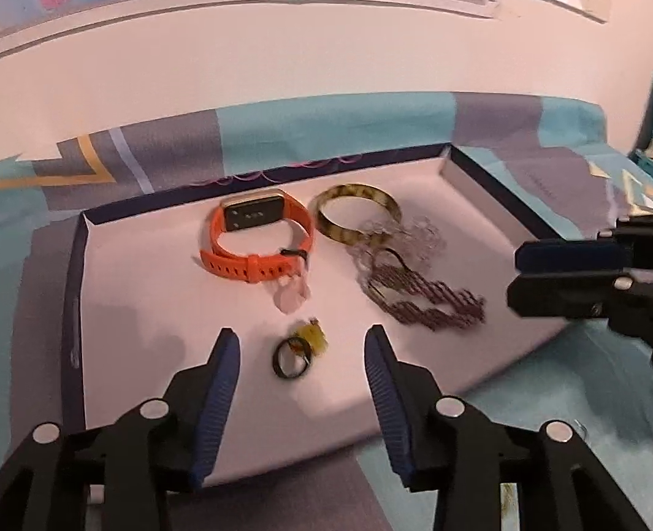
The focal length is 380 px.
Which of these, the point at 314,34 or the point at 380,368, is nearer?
the point at 380,368

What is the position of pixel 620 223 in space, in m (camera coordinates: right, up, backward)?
(0.157, 0.019, -0.155)

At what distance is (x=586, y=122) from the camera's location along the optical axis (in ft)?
1.557

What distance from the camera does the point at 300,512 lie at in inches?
5.22

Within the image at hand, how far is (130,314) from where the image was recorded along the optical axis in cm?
19.1

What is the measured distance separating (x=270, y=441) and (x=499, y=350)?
133 mm

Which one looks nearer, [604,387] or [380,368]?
[380,368]

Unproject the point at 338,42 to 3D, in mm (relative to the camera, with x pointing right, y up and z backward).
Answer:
(14, 201, -299)

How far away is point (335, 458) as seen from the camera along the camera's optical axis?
147mm

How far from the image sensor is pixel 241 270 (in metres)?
0.209

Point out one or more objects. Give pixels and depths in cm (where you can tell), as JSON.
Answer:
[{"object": "black ring", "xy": [295, 358]}, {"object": "tray", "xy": [151, 287], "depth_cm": 20.6}]

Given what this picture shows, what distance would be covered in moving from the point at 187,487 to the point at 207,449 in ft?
0.039

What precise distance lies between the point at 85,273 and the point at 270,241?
12.1 centimetres

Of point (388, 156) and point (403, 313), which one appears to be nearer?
point (403, 313)

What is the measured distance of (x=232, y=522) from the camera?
12.6cm

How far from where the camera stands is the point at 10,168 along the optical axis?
22.9cm

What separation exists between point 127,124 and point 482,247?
0.302 m

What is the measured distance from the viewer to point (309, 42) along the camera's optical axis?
0.289 m
